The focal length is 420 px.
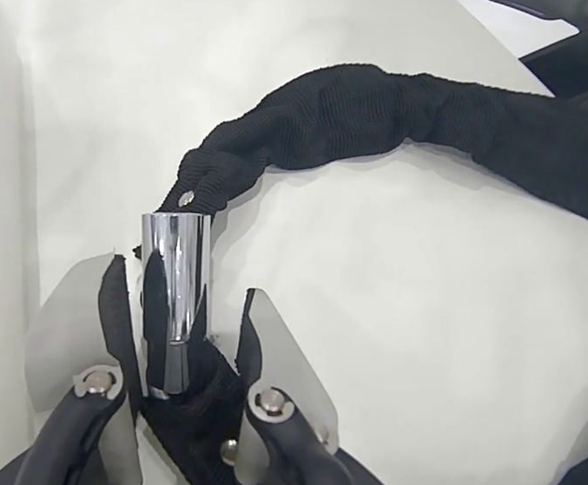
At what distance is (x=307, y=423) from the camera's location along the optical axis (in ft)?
0.272

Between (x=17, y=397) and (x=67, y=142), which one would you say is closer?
(x=17, y=397)

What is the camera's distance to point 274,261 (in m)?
0.151

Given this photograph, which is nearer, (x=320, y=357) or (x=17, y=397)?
(x=17, y=397)

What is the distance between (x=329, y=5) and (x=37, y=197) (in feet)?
0.529

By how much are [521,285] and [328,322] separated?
0.230 ft

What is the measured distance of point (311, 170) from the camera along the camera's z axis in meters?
0.172

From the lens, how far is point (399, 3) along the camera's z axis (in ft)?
0.735

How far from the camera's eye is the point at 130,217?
0.149 meters

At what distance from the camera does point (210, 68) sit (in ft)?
0.619

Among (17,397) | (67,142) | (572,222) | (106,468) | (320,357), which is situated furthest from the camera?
(572,222)

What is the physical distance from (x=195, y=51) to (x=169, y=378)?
150mm

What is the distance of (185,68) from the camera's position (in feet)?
0.612

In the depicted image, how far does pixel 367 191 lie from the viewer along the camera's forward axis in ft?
0.562

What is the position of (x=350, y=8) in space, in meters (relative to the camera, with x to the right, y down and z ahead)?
(0.025, -0.109, 0.218)

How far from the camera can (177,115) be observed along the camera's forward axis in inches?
6.86

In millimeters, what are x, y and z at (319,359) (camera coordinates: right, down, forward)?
(8, 38, 137)

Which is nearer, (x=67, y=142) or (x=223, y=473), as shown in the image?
(x=223, y=473)

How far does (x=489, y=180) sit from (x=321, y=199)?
2.59 inches

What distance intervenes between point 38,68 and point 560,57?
0.601 meters

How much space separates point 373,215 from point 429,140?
3.9 centimetres

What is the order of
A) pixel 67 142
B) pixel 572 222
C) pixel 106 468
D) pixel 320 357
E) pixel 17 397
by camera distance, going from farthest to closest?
pixel 572 222 > pixel 67 142 > pixel 320 357 > pixel 17 397 > pixel 106 468

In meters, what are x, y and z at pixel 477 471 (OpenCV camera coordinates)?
(0.055, 0.069, 0.131)
